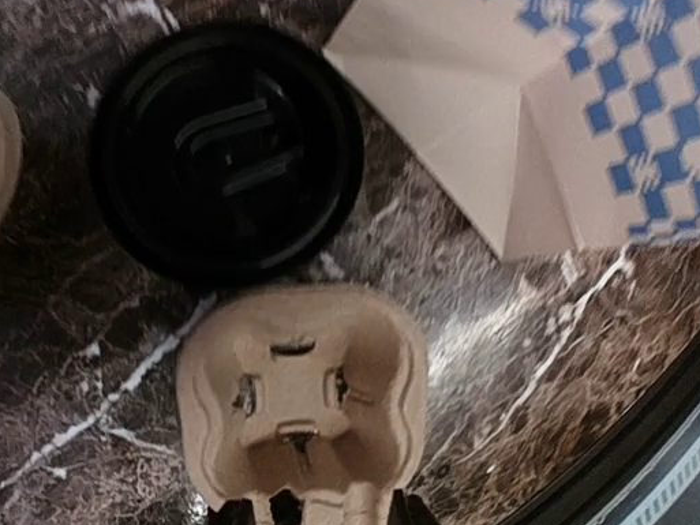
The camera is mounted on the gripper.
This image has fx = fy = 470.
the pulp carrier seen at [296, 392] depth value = 22.4 cm
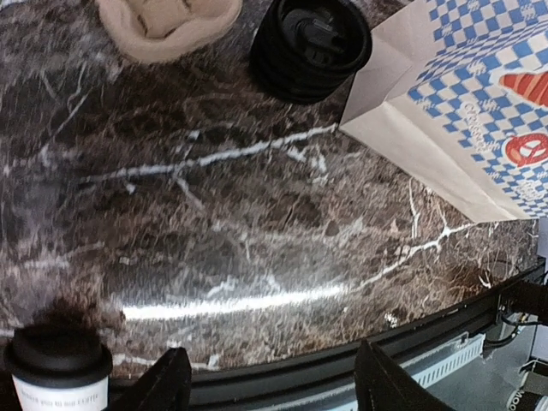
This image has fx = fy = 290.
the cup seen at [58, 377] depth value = 13.4 cm
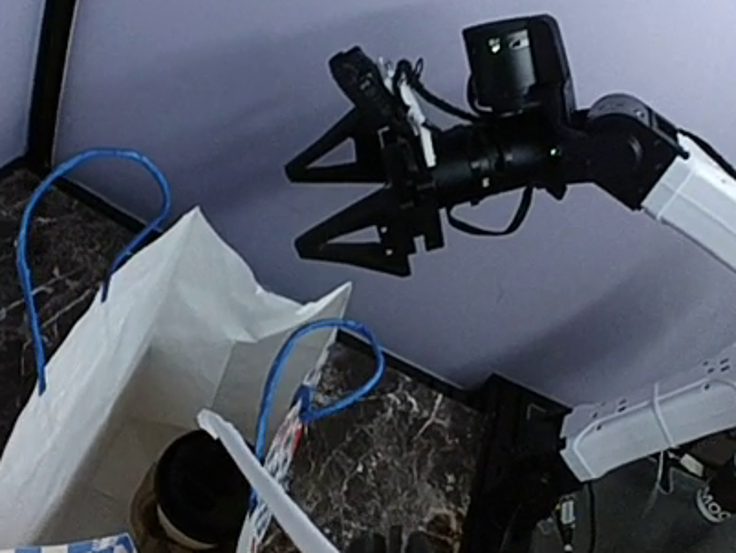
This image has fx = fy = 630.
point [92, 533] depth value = 48.3 cm
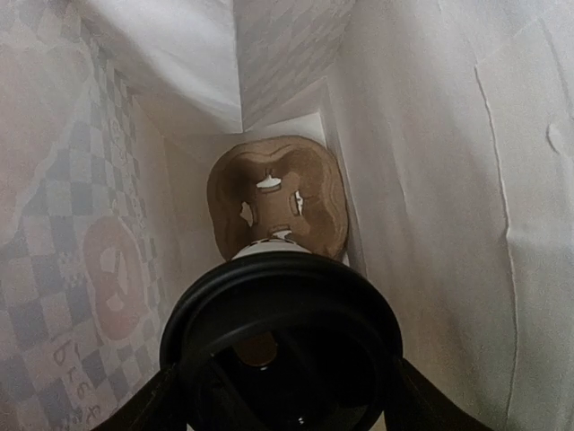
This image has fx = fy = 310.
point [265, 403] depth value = 9.2 cm
